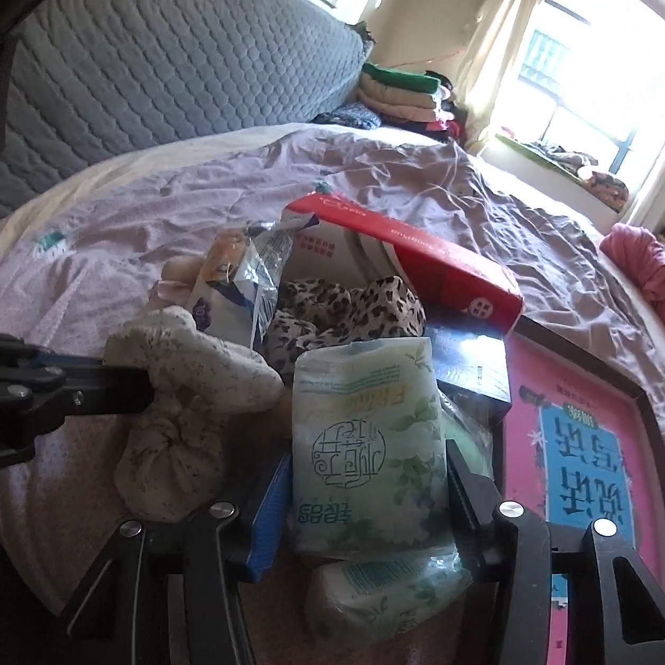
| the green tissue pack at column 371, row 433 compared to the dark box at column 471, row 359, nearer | The green tissue pack. |
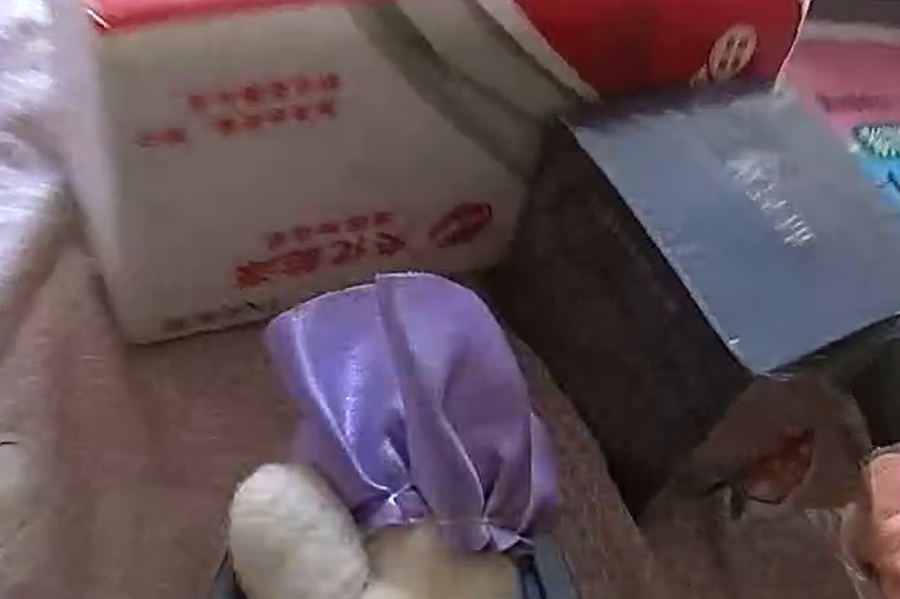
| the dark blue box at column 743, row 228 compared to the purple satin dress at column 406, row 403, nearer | The purple satin dress. |
